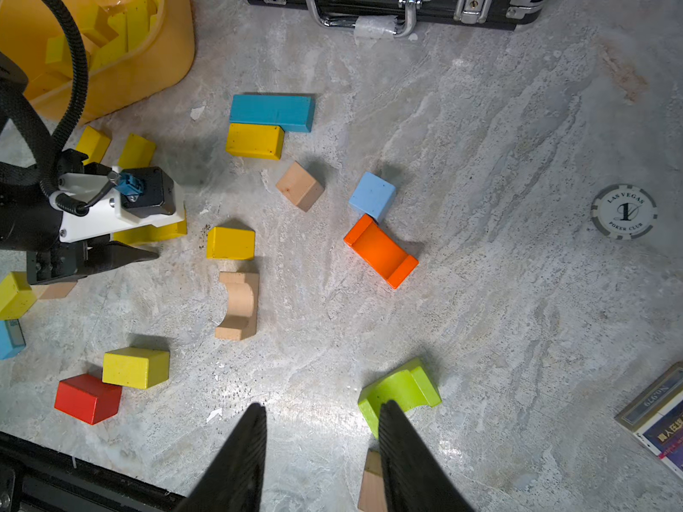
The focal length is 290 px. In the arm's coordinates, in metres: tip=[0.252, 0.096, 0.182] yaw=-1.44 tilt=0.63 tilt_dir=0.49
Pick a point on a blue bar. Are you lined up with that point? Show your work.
Blue bar: pixel (271, 111)
Where the gripper would land if lowered straight down: (362, 335)
Offset right in the image ≈ -0.089 m
Offset up in the image ≈ 0.210 m
Image right, in the arm's axes = (cos(yaw), sin(yaw)) = (cos(-1.44), sin(-1.44)) = (0.130, -0.991)
Image up, in the arm's axes = (-sin(yaw), cos(yaw)) = (0.991, 0.130)
Move = offset right * image right + offset up * image up = -0.089 * (0.130, -0.991) + 0.210 * (0.991, 0.130) = (0.197, 0.115) m
New position = tip + move = (0.252, 0.096) + (0.197, 0.115) = (0.449, 0.211) m
Length of the move = sqrt(0.197^2 + 0.115^2) = 0.228 m
Lined up (within 0.02 m)? 0.228 >= 0.02, so no
